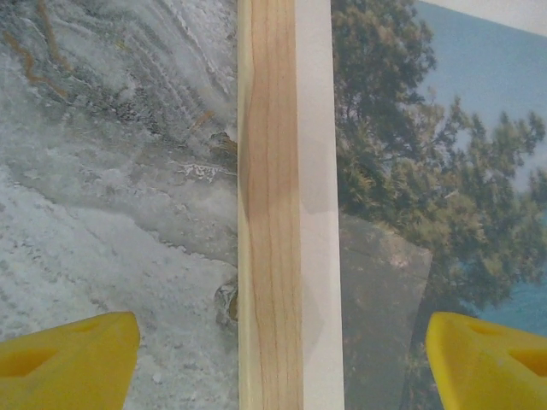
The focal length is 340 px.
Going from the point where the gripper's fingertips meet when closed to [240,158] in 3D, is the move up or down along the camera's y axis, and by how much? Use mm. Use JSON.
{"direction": "up", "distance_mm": 54}

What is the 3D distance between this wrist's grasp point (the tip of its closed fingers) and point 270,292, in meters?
0.04

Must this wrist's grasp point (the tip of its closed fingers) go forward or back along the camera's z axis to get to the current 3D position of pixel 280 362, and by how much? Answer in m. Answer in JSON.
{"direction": "forward", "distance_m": 0.035}

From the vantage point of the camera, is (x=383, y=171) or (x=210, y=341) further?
(x=383, y=171)

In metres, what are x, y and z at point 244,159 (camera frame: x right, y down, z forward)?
(-0.014, -0.019, 0.136)

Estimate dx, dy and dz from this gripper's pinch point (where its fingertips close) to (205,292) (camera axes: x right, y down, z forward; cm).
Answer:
(-2.9, -0.1, 3.6)

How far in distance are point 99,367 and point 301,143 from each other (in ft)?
0.36

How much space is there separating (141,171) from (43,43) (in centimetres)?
5.6

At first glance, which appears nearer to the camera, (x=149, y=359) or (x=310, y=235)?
(x=149, y=359)

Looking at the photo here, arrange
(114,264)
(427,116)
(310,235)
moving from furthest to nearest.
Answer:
1. (427,116)
2. (310,235)
3. (114,264)

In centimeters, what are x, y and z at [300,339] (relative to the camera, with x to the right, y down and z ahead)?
(0.9, 5.3, 13.2)

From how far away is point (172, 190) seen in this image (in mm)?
129

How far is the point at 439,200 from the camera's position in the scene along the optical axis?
172mm

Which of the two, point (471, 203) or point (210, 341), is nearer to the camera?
point (210, 341)

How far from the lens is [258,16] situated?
144 millimetres

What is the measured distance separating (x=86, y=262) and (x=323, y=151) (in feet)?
0.34

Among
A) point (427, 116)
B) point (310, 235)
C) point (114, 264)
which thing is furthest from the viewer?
point (427, 116)

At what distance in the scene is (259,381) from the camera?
125mm

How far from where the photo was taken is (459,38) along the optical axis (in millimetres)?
189

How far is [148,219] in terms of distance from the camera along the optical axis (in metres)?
0.12

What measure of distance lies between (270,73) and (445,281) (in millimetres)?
131

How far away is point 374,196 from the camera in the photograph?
158 mm

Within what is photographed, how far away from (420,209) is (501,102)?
0.09 metres

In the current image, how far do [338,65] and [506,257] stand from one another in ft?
0.45

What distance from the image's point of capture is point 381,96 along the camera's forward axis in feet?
0.54

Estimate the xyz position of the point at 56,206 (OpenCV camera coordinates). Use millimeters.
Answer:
(-77, 0, 115)

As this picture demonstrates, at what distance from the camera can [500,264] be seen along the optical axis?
0.18 metres
